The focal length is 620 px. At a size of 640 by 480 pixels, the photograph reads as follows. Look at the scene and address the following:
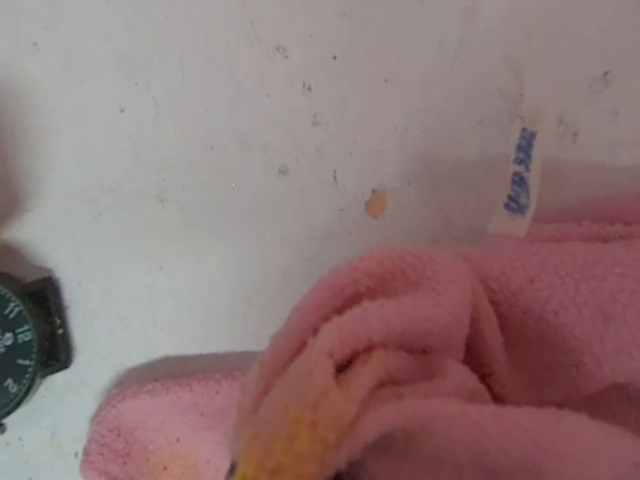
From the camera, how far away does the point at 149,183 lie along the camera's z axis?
175 millimetres

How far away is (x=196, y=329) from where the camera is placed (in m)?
0.179

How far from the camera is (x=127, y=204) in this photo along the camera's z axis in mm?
177

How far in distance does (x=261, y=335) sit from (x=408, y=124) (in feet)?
0.220

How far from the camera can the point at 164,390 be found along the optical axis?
178 millimetres

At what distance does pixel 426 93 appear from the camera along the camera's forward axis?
161mm

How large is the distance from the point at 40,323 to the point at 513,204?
0.133 meters

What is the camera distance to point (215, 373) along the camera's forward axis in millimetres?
178

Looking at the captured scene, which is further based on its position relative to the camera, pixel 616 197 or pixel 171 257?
pixel 171 257

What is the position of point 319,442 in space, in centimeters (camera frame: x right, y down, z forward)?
(0.0, 2.1, 7.7)

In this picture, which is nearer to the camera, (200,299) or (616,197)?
(616,197)

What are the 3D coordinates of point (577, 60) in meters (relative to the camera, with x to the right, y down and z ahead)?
(0.065, -0.043, 0.155)

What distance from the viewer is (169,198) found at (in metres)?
0.175

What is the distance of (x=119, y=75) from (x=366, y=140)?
0.242ft

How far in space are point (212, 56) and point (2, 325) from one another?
3.66 inches

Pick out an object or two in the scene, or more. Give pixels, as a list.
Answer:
- pink cloth [536,391]

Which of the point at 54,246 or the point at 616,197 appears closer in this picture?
the point at 616,197

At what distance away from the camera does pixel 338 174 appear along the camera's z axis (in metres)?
0.167
